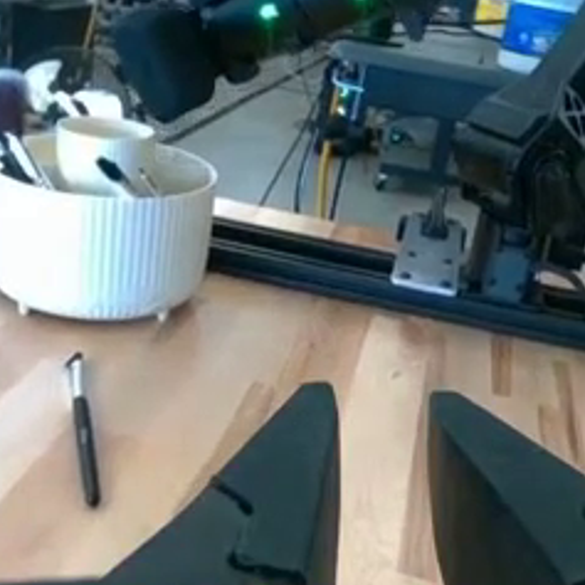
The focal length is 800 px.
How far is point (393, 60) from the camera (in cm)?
88.6
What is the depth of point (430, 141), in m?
0.896
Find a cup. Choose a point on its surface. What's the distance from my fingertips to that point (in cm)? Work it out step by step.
Where the fingertips would meet: pixel (394, 423), depth ≈ 11.0 cm
Cup: pixel (97, 139), depth ≈ 48.9 cm
Forward = object depth − fingertip depth = 48.9 − 11.0 = 37.9 cm
Right of the fingertips ≈ -14.7 cm
Down from the fingertips ≈ -10.7 cm
Distance = √(forward² + right² + down²) = √(37.9² + (-14.7)² + (-10.7)²) = 42.0 cm
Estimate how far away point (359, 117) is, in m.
0.973
